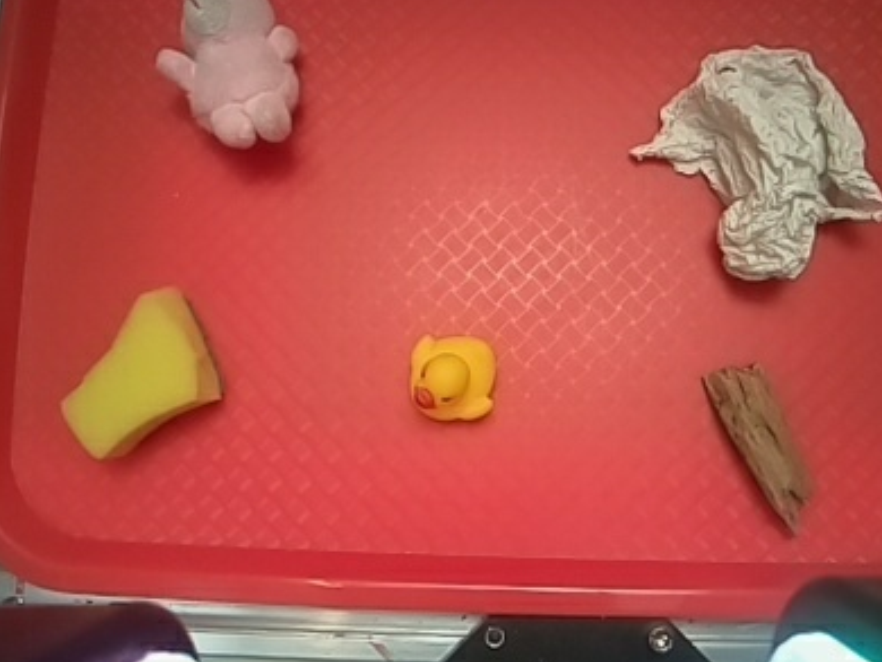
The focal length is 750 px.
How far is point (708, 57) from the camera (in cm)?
28.9
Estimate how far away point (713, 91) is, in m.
0.275
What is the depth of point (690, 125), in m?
0.292
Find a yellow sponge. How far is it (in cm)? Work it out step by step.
Location: (143, 373)
Opposite edges: (63, 414), (202, 334)
Size in the image = √((202 - 63)² + (414 - 334)²) = 160 px
Actual size ≈ 5.8 cm
Distance = focal length · actual size / size in the image = 750 · 5.8 / 160 = 27.2 cm
